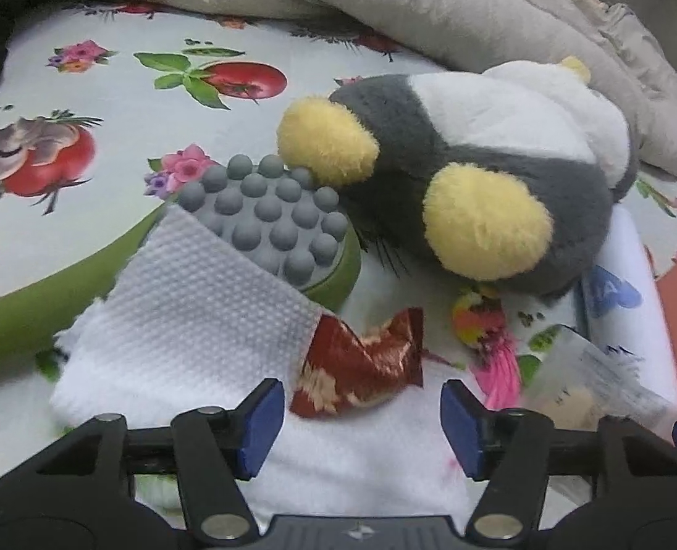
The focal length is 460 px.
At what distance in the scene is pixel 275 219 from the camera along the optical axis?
8.44 inches

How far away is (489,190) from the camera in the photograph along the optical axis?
183 millimetres

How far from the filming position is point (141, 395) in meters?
0.17

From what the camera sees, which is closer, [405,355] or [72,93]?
[405,355]

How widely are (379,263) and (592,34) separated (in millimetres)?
672

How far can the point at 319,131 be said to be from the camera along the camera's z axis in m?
0.23

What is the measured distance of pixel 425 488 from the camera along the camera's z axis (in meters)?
0.20

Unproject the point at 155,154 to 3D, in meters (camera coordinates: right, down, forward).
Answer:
(-0.118, -0.078, 0.275)

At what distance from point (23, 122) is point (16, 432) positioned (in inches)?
8.50

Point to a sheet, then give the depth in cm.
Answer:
(75,185), 24.3 cm

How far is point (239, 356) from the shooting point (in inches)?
7.58

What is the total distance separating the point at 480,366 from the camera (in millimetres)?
258

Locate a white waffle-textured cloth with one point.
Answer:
(198, 321)

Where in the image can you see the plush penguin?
(482, 166)

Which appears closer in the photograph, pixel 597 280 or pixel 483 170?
pixel 483 170

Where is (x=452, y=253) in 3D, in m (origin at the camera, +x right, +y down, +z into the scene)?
(0.048, -0.009, 0.194)

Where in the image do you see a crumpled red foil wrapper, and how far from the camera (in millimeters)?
(359, 367), 198 millimeters

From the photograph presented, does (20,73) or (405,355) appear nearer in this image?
(405,355)

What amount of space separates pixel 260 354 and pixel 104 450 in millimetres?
122

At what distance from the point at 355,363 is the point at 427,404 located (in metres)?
0.06

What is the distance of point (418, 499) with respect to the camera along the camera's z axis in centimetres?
20.0
